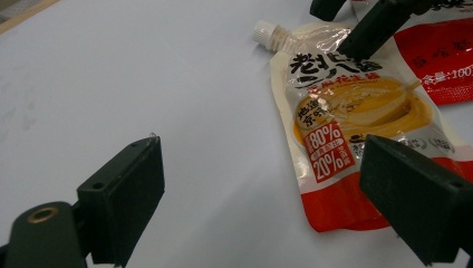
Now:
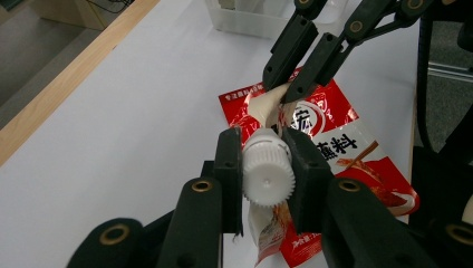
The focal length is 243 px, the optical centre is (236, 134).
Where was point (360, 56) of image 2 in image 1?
out of view
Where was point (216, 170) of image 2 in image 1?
on the gripper
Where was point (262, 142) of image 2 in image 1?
moved
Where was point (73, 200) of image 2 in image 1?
[143, 13]
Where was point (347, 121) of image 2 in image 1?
out of view
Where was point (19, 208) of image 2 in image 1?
[95, 12]
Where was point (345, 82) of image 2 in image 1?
out of view
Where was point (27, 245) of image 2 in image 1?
[92, 38]
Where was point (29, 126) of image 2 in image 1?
out of view
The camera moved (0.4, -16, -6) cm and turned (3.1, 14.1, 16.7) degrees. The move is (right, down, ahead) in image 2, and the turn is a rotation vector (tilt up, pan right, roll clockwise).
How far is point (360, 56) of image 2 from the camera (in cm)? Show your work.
Same point in image 1: out of view, so can't triangulate
Depth by eye ≈ 37.1 cm
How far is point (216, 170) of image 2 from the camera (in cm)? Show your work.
Same point in image 1: it moves with the camera, so can't triangulate
Depth by eye ≈ 7.7 cm
